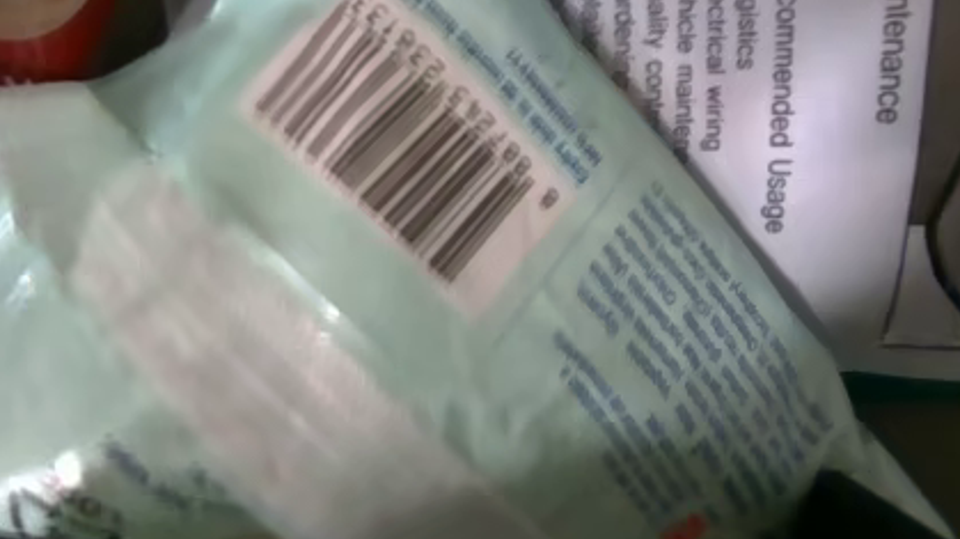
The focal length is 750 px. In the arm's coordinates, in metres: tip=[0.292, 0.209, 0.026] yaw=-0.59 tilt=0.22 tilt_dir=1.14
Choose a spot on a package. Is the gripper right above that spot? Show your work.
Package: pixel (353, 340)
Going straight down, the gripper lands at: (502, 512)
Gap right in the picture ≈ -0.014 m
Gap up in the picture ≈ 0.029 m
Picture right, in the arm's axes = (cos(yaw), sin(yaw)) = (cos(-0.59), sin(-0.59)) = (0.831, -0.556)
Picture up, in the arm's axes = (-sin(yaw), cos(yaw)) = (0.556, 0.831)
Move = gap right × picture right + gap up × picture up = -0.014 × (0.831, -0.556) + 0.029 × (0.556, 0.831) = (0.004, 0.032) m
Target = tip + move = (0.292, 0.209) + (0.004, 0.032) = (0.296, 0.241) m
Distance to move = √(0.004² + 0.032²) = 0.032 m
Lined up (within 0.02 m)? 0.032 ≥ 0.02, so no
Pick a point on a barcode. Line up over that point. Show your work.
Barcode: pixel (370, 102)
Going straight down, the gripper lands at: (502, 512)
Gap right in the picture ≈ -0.014 m
Gap up in the picture ≈ 0.052 m
Picture right, in the arm's axes = (cos(yaw), sin(yaw)) = (cos(-0.59), sin(-0.59)) = (0.831, -0.556)
Picture up, in the arm's axes = (-sin(yaw), cos(yaw)) = (0.556, 0.831)
Move = gap right × picture right + gap up × picture up = -0.014 × (0.831, -0.556) + 0.052 × (0.556, 0.831) = (0.017, 0.051) m
Target = tip + move = (0.292, 0.209) + (0.017, 0.051) = (0.309, 0.260) m
Distance to move = √(0.017² + 0.051²) = 0.054 m
Lined up before the move (within 0.02 m)? 0.054 ≥ 0.02, so no
